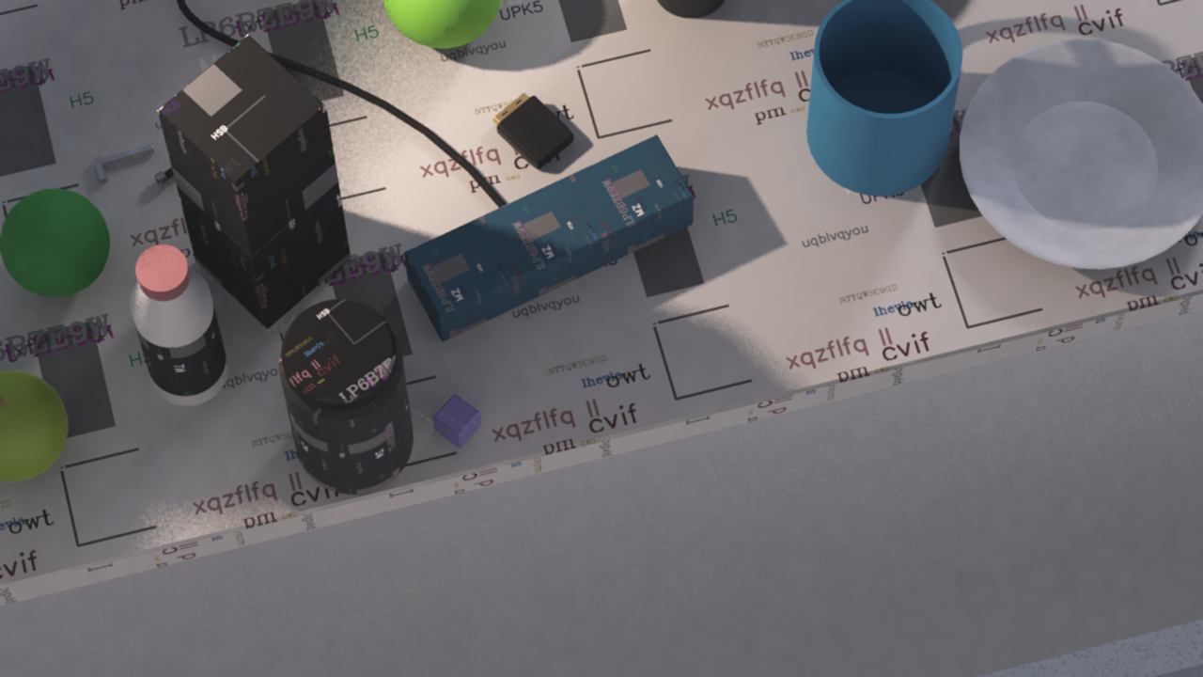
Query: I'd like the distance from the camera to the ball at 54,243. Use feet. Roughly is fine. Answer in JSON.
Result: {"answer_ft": 7}
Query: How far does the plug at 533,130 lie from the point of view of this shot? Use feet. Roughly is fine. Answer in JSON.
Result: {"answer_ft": 7}
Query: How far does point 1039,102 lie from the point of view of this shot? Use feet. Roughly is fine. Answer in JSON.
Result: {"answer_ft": 8}
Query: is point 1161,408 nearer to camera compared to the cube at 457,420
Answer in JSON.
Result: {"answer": false}
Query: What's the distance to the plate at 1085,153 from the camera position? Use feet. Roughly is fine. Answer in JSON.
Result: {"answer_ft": 7}
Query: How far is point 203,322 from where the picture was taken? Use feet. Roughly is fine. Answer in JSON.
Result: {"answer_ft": 7}
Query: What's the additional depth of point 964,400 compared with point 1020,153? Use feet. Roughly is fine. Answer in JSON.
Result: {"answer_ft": 2}
